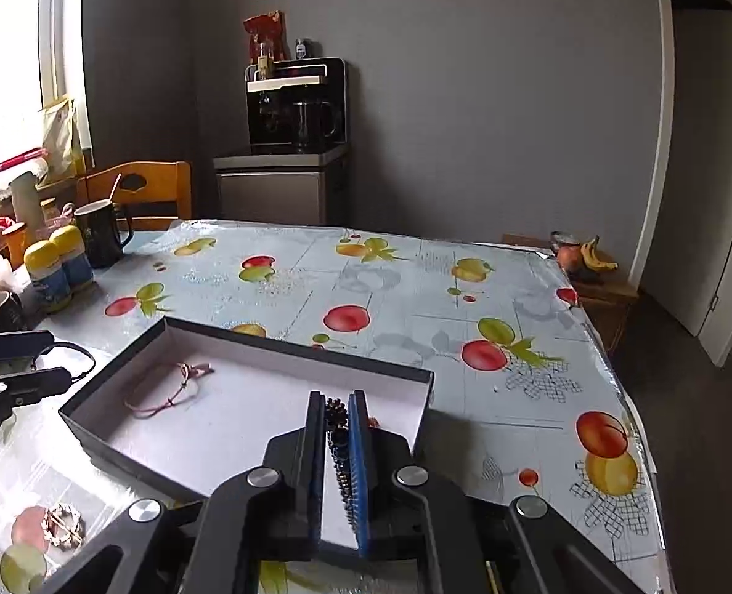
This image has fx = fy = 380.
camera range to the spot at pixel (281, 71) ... 122.2cm
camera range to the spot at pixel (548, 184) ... 131.4cm
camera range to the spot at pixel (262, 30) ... 119.7cm
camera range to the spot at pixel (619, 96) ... 106.3cm
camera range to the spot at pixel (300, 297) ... 49.5cm
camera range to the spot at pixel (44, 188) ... 76.2cm
